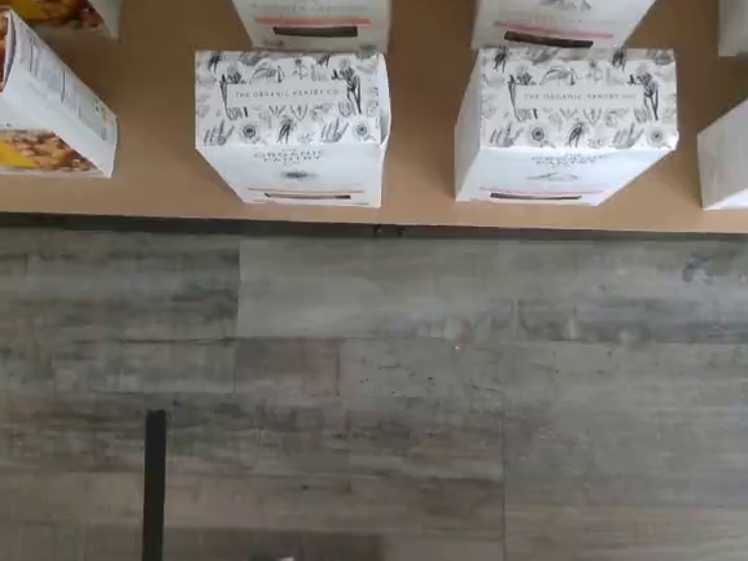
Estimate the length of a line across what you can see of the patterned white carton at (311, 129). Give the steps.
Actual span: about 12.3 cm
Opposite edges: (196, 128), (389, 130)
Span in pixels = sqrt((389 - 196)^2 + (130 - 128)^2) = 193 px
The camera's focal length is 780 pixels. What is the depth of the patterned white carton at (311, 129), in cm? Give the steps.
Depth = focal length * actual span / span in pixels = 780 * 12.3 / 193 = 49.7 cm
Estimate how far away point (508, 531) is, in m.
0.694
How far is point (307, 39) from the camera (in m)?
0.669
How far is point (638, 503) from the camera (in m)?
0.692
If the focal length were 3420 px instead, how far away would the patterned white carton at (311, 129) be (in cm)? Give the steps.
Depth = focal length * actual span / span in pixels = 3420 * 12.3 / 193 = 218.0 cm
